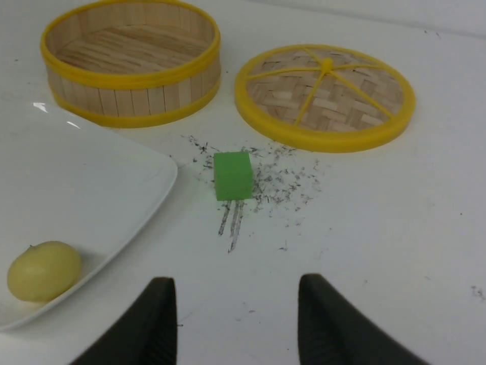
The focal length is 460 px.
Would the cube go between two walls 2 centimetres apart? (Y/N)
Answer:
N.
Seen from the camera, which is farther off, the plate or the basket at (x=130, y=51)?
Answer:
The basket.
